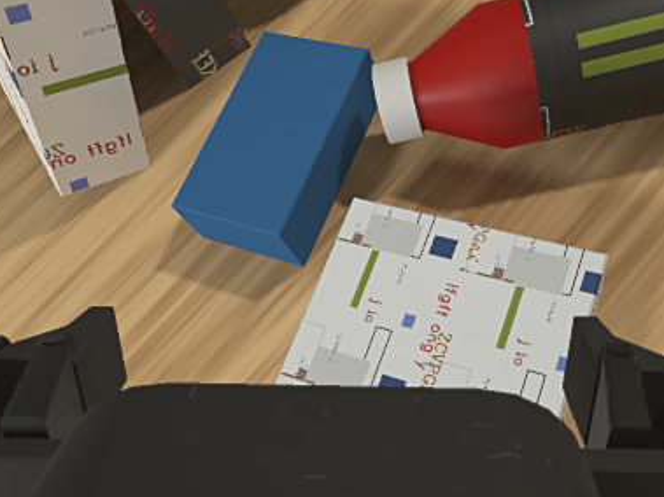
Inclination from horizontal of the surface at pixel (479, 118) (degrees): 74 deg
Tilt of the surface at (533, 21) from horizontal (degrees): 5 deg
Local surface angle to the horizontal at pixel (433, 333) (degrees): 0 deg
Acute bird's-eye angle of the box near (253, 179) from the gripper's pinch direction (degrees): 69 deg
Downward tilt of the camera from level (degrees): 58 deg
